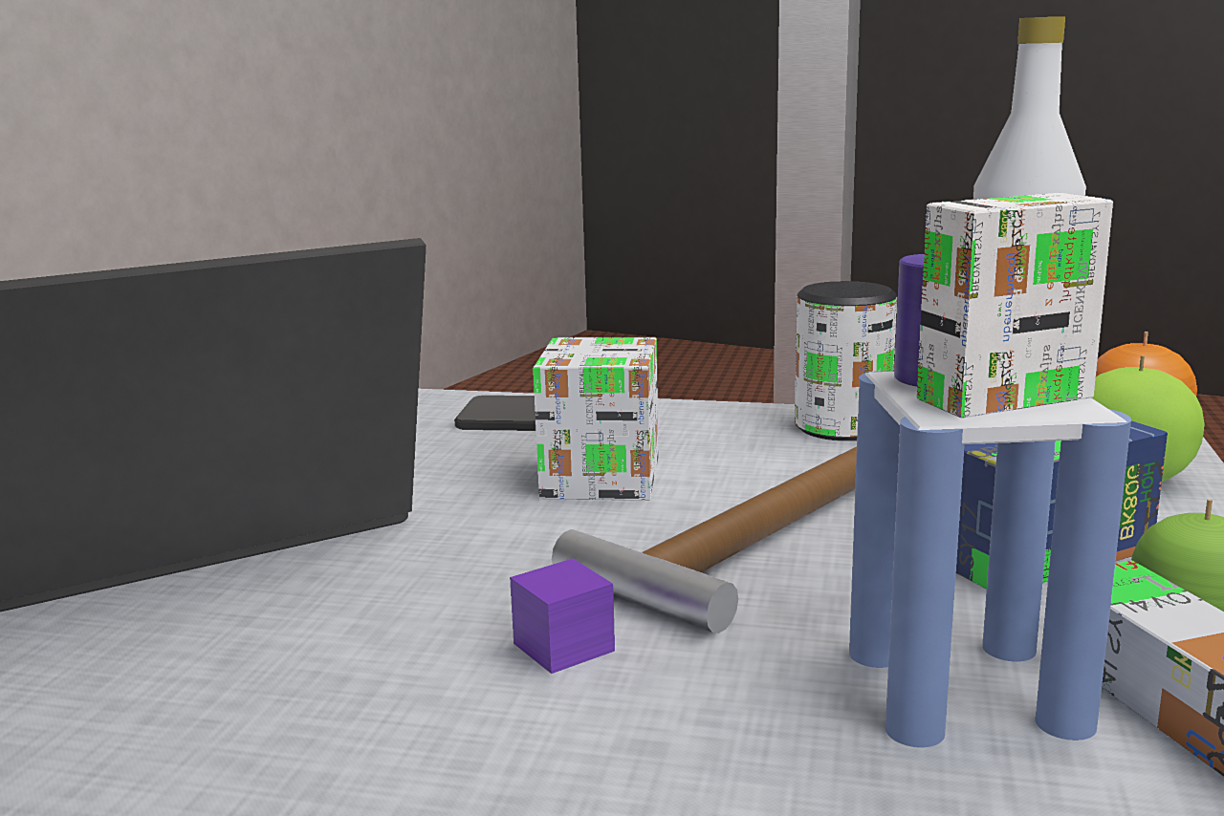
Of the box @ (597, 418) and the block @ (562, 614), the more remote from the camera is the box.
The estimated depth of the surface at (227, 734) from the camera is 51.2 cm.
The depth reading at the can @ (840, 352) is 84.9 cm.
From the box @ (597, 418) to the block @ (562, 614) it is 22.3 cm.
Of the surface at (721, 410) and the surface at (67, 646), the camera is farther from the surface at (721, 410).
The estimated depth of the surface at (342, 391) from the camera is 66.1 cm.
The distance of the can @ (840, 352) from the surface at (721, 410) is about 13.9 cm.
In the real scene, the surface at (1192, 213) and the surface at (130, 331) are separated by 371.4 cm, point to point.
